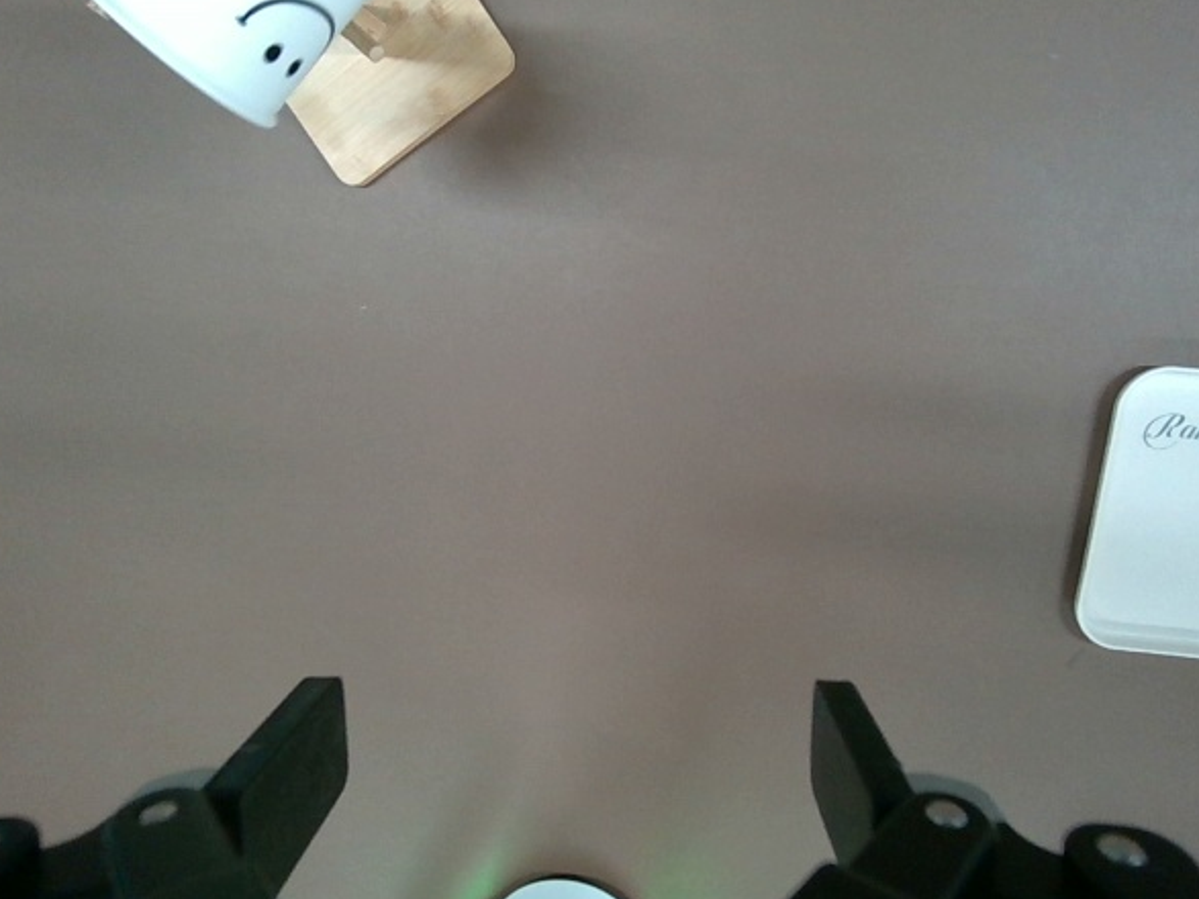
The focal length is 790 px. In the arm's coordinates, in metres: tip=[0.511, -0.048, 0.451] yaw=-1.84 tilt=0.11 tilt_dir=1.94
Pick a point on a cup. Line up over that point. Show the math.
Cup: at (225, 9)
Where the gripper would land: (668, 412)
Gap right in the picture ≈ -0.160 m
Gap up in the picture ≈ 0.204 m
Picture right, in the arm's axes = (cos(yaw), sin(yaw)) = (cos(-1.84), sin(-1.84)) = (-0.266, -0.964)
Picture up, in the arm's axes = (-sin(yaw), cos(yaw)) = (0.964, -0.266)
Move = gap right * picture right + gap up * picture up = -0.160 * (-0.266, -0.964) + 0.204 * (0.964, -0.266) = (0.239, 0.100) m
Target = tip + move = (0.511, -0.048) + (0.239, 0.100) = (0.750, 0.052) m
Length of the move = sqrt(0.239^2 + 0.100^2) = 0.259 m
Lined up already (within 0.02 m)? 0.259 >= 0.02, so no
